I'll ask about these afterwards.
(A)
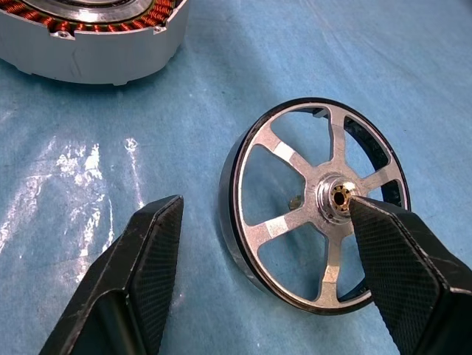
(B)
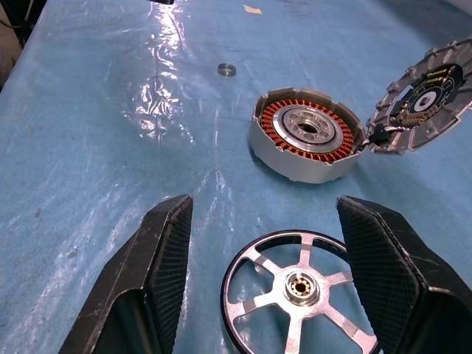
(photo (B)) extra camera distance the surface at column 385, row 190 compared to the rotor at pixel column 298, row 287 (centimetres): 9
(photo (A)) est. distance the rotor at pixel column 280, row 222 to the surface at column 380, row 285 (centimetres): 4
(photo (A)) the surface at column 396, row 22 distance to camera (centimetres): 28
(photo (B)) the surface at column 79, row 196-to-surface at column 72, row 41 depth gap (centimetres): 13
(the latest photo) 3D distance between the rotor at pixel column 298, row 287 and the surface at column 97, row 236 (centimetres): 13
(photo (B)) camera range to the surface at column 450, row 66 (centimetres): 19
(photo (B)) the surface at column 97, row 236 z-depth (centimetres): 18
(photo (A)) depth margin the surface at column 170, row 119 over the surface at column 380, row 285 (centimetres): 6
